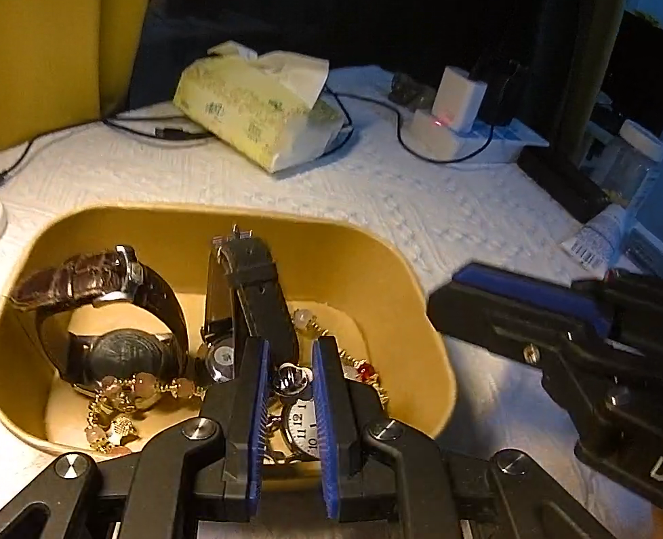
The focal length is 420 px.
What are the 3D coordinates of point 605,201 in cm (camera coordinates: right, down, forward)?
(30.5, -6.8, 38.7)

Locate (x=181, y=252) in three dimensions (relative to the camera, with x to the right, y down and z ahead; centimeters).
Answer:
(-7.1, -0.8, 18.9)

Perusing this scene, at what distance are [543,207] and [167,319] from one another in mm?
379

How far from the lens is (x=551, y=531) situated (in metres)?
0.057

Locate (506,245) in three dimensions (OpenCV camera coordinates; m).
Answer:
(0.142, -0.018, 0.318)

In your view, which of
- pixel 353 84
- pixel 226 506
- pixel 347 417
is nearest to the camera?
pixel 226 506

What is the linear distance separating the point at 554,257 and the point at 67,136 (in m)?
0.429

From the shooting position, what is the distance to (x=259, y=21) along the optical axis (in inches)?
27.48

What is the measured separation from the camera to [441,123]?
406mm

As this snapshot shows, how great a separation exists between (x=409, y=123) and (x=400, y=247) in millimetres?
227

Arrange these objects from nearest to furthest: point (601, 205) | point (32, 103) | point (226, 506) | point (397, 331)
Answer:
point (226, 506), point (397, 331), point (32, 103), point (601, 205)

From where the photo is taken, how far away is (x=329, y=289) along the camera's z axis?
0.708 ft

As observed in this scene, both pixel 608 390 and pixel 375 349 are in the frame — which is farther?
pixel 375 349

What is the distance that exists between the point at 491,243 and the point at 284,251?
19.0cm

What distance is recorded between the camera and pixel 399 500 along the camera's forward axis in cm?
6.6

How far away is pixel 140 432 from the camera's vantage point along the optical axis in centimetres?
14.6

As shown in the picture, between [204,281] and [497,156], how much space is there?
0.362 m

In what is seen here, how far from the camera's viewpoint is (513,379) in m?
0.221

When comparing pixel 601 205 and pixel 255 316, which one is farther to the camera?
pixel 601 205

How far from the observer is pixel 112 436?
0.138 metres

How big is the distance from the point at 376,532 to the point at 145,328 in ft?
0.452

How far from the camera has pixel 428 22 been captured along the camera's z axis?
81.3 centimetres
